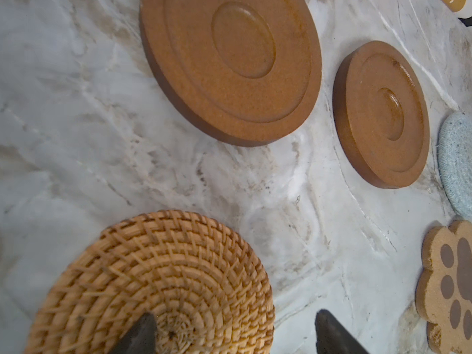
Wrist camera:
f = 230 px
**The grey-blue woven round's position minus the fingertip position, in camera axes x right, y down, z forward, units of millimetres: what is it?**
(238, -87, 140)

